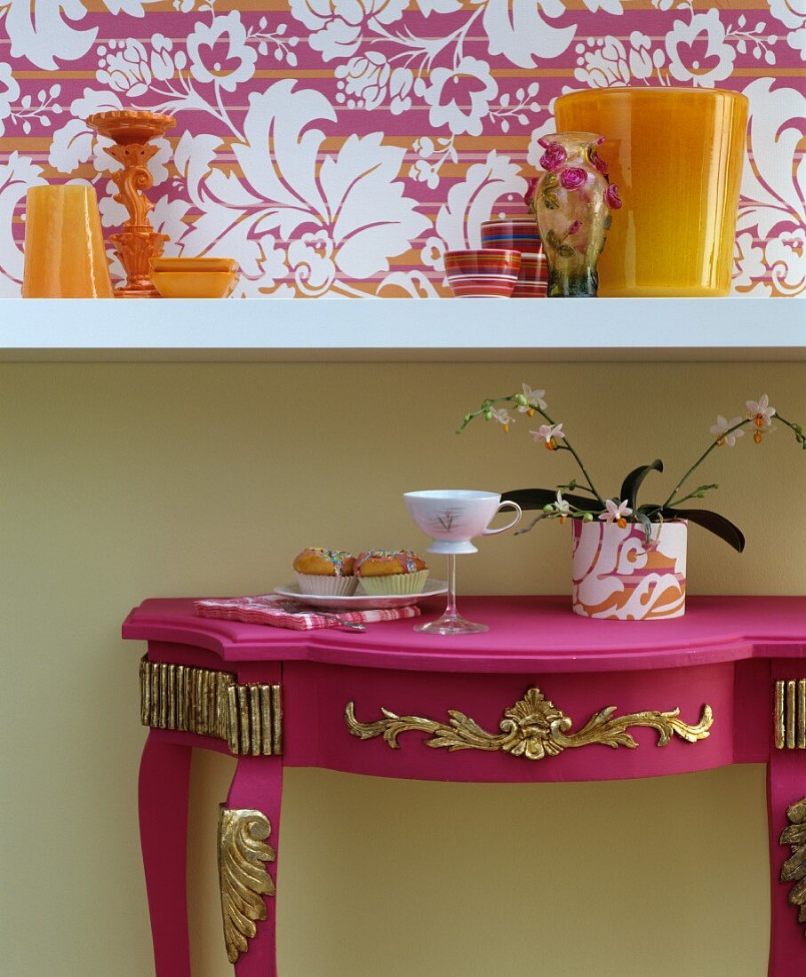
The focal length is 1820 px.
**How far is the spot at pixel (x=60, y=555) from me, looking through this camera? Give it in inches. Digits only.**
85.5

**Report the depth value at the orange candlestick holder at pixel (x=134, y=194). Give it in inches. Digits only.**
81.5

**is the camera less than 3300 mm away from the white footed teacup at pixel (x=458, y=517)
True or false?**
True

